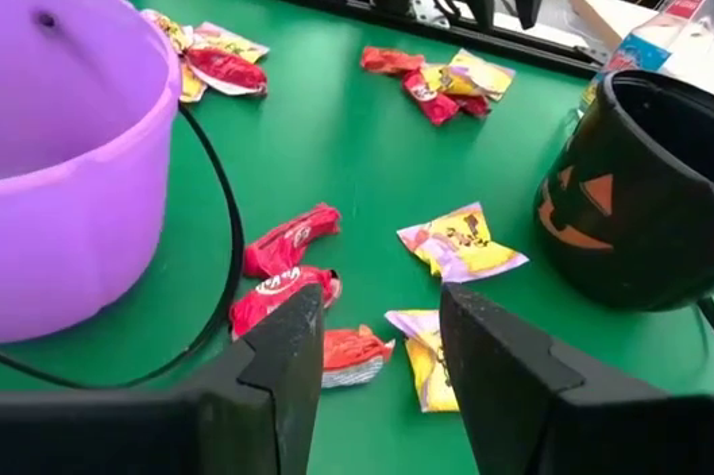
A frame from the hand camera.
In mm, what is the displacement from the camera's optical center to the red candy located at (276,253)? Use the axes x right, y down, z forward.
[-44, 15, 295]
